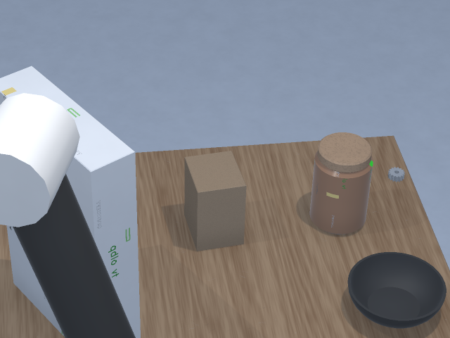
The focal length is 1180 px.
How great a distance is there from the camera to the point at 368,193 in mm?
1518

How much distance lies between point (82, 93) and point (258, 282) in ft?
5.65

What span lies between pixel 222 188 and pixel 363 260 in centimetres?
19.5

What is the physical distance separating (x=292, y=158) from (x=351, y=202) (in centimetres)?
18.6

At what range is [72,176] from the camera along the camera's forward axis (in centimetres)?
119.1

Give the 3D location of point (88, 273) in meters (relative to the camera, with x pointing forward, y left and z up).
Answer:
(1.049, 0.121, -0.093)

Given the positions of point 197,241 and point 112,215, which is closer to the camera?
point 112,215

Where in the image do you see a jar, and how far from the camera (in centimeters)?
(341,183), 148.1 centimeters

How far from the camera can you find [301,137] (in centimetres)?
297.4

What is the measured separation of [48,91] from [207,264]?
13.82 inches

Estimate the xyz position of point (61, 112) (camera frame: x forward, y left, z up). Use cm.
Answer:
(100.9, 14.0, 4.8)

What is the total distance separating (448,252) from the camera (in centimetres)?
265.1

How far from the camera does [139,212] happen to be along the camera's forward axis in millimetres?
1566

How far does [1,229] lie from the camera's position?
1532 millimetres

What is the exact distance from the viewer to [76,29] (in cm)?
334.7

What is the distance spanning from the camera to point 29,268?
1.39 m

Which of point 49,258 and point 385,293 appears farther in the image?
point 385,293

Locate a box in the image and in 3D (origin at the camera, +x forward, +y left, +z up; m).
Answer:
[214, 200], at (1.462, 0.013, -0.039)
